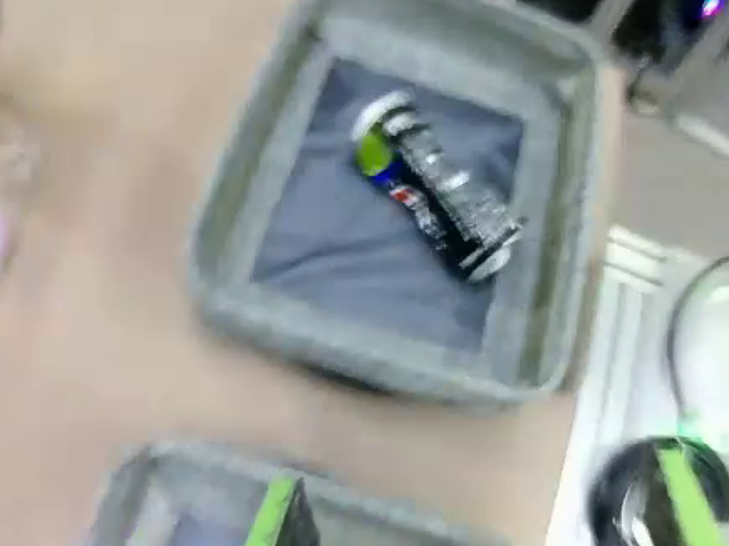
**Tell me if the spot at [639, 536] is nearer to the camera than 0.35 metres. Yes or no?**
No.

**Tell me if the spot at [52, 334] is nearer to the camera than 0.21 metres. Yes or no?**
No.

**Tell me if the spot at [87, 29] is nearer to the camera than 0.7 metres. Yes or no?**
Yes.

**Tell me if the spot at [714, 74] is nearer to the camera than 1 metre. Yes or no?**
No.

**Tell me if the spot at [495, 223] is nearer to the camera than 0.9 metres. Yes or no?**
Yes.

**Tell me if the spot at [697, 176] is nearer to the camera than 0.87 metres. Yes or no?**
No.

